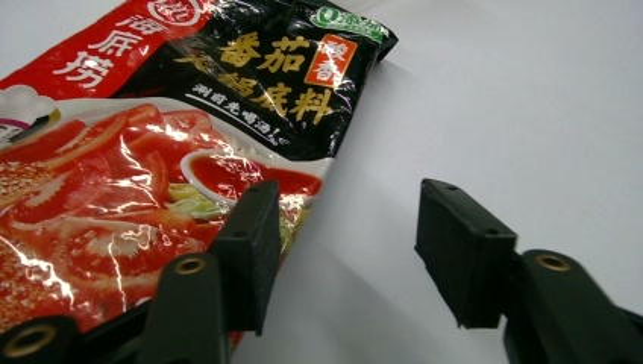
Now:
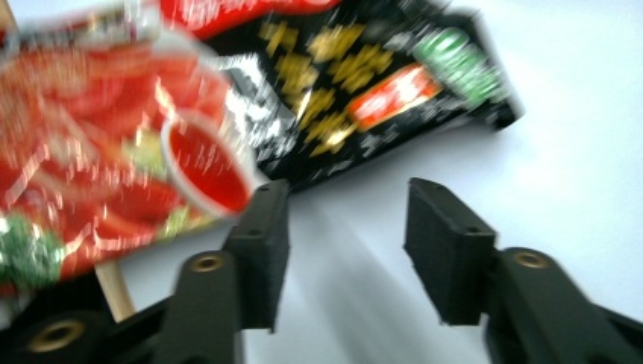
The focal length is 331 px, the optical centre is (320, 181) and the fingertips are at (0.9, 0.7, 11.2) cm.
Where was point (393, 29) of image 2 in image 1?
[283, 19]
